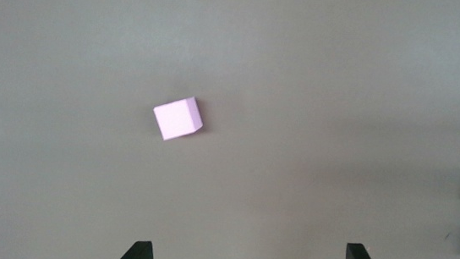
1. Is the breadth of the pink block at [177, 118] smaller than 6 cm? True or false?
False
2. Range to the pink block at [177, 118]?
Roughly 58.4 cm
